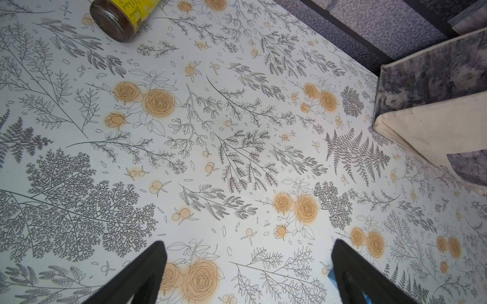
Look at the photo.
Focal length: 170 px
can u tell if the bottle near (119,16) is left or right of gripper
left
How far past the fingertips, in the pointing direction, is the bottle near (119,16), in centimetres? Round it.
18 centimetres
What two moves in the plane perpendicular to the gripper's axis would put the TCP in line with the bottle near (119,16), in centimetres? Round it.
left: 15 centimetres, then up: 13 centimetres
